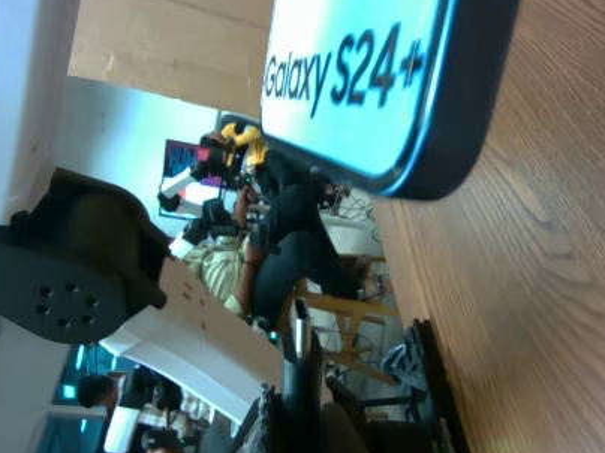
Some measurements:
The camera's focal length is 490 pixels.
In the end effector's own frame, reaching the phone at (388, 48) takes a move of 0.9 cm right, 6.9 cm up and 1.2 cm back.
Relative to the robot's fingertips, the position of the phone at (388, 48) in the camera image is higher.
